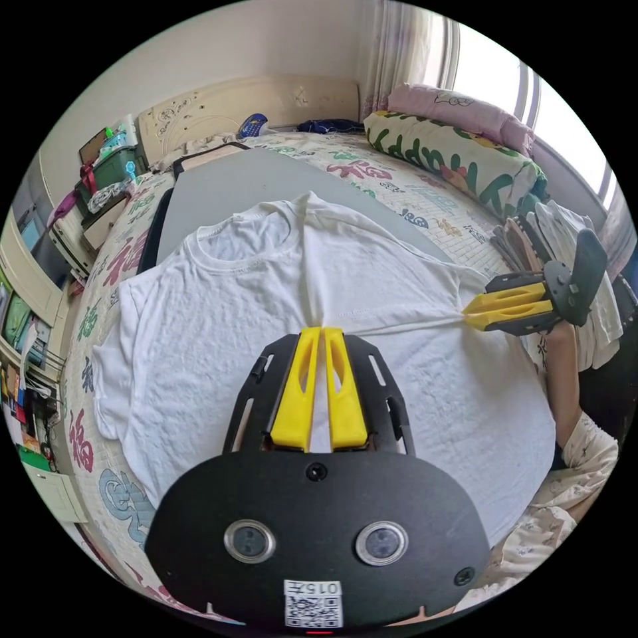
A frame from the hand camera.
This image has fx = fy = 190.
depth at the spot at <288, 278>:
25 cm
the spot at <379, 254> range from camera:
28 cm
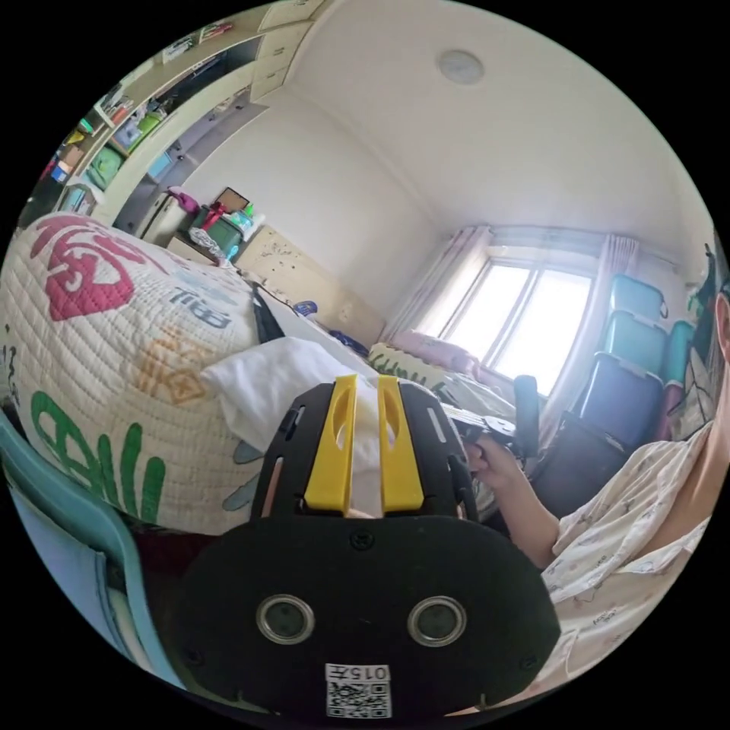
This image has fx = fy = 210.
depth at the spot at <240, 254>:
214 cm
the spot at <325, 188> range from camera:
238 cm
